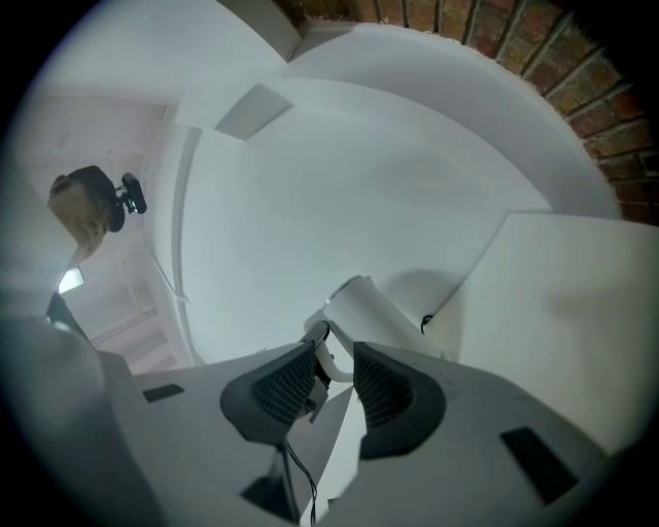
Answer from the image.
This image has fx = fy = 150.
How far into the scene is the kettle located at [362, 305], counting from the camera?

It's roughly 0.275 meters from the lens.

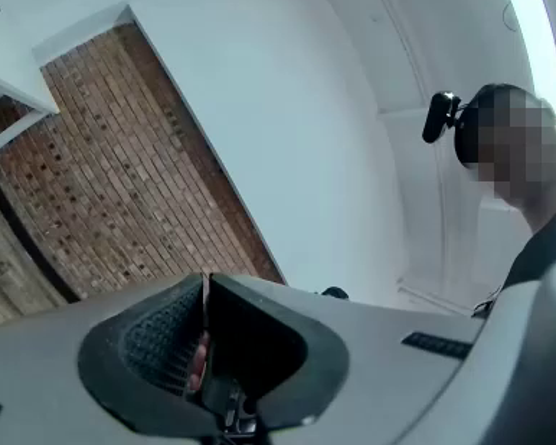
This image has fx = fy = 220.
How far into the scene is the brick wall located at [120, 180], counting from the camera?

It's roughly 0.989 meters from the lens.

